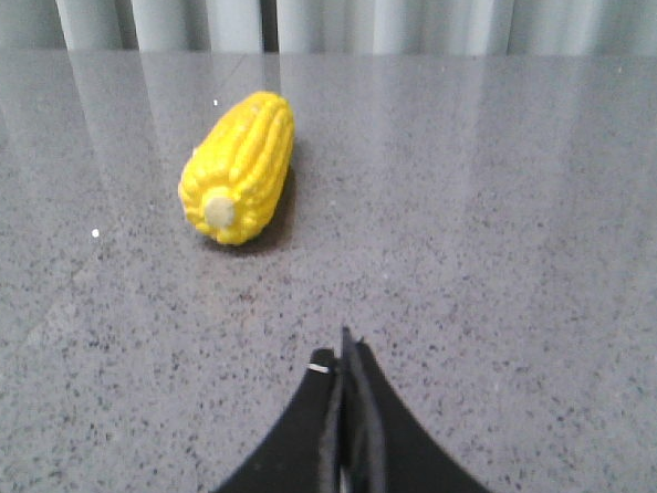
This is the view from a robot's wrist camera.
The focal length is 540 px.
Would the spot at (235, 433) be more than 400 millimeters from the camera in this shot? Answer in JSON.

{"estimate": false}

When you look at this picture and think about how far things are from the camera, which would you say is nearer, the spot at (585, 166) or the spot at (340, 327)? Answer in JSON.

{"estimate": "spot at (340, 327)"}

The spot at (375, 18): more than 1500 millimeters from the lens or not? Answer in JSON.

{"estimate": false}

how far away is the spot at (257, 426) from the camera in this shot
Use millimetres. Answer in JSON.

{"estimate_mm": 185}

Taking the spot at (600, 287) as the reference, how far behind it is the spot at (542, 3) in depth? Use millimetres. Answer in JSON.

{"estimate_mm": 398}

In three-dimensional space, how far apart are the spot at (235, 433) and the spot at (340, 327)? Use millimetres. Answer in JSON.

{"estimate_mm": 65}

